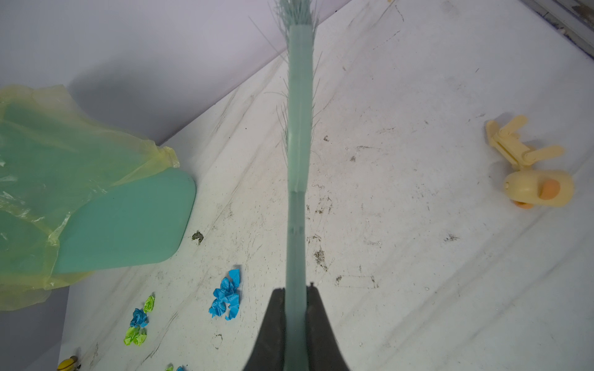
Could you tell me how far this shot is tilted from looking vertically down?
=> 30°
